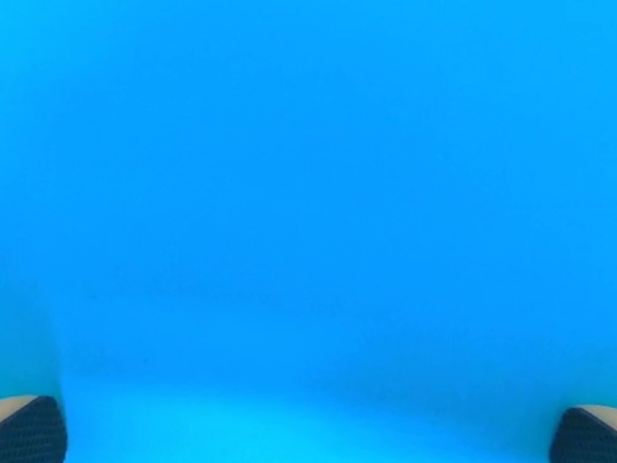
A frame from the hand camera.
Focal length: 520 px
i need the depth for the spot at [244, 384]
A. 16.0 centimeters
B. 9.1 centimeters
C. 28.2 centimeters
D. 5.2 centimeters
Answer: B
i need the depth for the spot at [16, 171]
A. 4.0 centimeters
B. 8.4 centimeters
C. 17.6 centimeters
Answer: B
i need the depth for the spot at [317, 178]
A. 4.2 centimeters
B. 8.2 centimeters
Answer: B
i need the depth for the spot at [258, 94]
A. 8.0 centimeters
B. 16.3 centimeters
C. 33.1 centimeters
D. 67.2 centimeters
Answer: A
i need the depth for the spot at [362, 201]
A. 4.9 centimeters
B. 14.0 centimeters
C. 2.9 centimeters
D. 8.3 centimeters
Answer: D
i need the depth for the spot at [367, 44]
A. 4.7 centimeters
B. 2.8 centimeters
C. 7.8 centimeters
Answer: C
